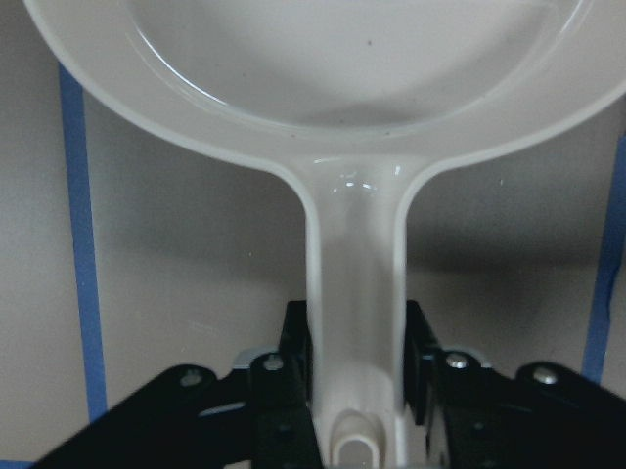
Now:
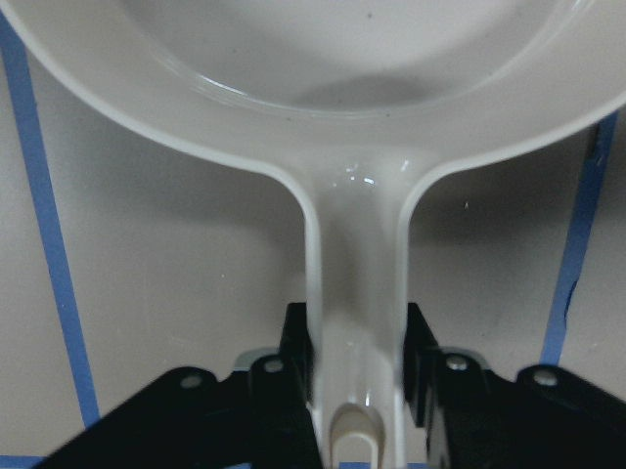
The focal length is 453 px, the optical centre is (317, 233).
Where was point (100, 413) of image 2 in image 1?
[107, 407]
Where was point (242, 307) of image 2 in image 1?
[266, 288]
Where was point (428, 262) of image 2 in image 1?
[461, 242]
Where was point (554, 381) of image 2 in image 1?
on the gripper
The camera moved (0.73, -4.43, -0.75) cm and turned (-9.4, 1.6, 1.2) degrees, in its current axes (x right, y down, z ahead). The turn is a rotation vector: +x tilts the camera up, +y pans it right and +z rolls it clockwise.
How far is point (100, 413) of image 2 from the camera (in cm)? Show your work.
Match in image 1: (107, 407)
Lens distortion: small
With the camera's turn undone = (107, 407) rotated by (9.4, -1.6, -1.2) degrees = (105, 332)
Shift in y = 332 - 413 = -81 px
Pixels from centre = 332 - 233 = 99 px
Depth = (focal length * move down - pixels from centre * move ahead) / shift = (453 * (-4.43) - 99 * (-0.75)) / (-81) = (-2006.79 - (-74.25)) / (-81) = -1932.54 / (-81) = 23.9 cm
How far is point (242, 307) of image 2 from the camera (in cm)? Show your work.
Match in image 1: (266, 288)
Lens distortion: small
With the camera's turn undone = (266, 288) rotated by (9.4, -1.6, -1.2) degrees = (254, 215)
Shift in y = 215 - 307 = -92 px
Pixels from centre = 215 - 233 = -18 px
Depth = (focal length * move down - pixels from centre * move ahead) / shift = (453 * (-4.43) - (-18) * (-0.75)) / (-92) = (-2006.79 - 13.5) / (-92) = -2020.29 / (-92) = 22.0 cm
